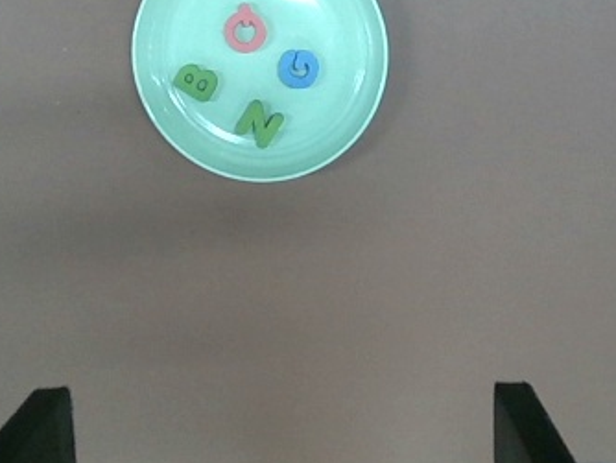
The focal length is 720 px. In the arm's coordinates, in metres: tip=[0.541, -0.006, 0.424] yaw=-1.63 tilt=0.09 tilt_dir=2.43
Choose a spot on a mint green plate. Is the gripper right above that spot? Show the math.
Mint green plate: at (259, 56)
Where the gripper would land: (339, 115)
Offset right in the picture ≈ -0.064 m
Offset up in the picture ≈ 0.048 m
Picture right, in the arm's axes = (cos(yaw), sin(yaw)) = (cos(-1.63), sin(-1.63)) = (-0.059, -0.998)
Picture up, in the arm's axes = (-sin(yaw), cos(yaw)) = (0.998, -0.059)
Move = offset right × picture right + offset up × picture up = -0.064 × (-0.059, -0.998) + 0.048 × (0.998, -0.059) = (0.052, 0.061) m
Goal = tip + move = (0.541, -0.006) + (0.052, 0.061) = (0.593, 0.055) m
Length of the move = √(0.052² + 0.061²) = 0.080 m
Lined up (within 0.02 m)? 0.080 ≥ 0.02, so no
